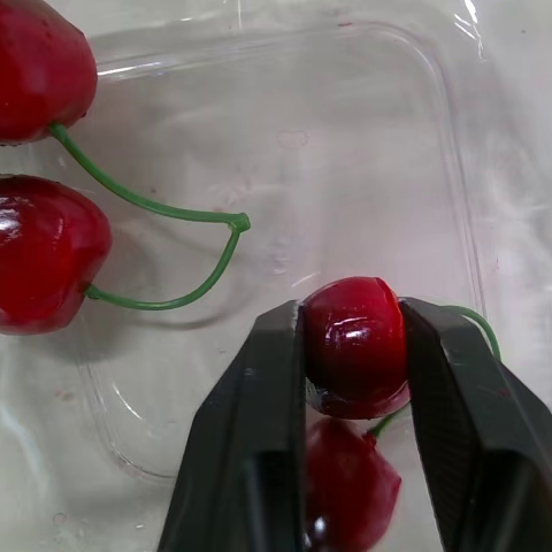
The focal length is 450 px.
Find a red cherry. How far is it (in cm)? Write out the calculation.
Pixel: (27, 242)
Edges: (27, 176), (27, 334)
Span in the image = 334 - 176 = 158 px
True span ≈ 3.3 cm
Distance from the camera = focal length * true span / span in the image = 450 * 3.3 / 158 = 9.4 cm
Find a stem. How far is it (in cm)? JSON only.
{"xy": [238, 221], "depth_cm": 11.3}
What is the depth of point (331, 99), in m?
0.114
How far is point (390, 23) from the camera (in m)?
0.115
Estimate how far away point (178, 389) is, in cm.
11.4
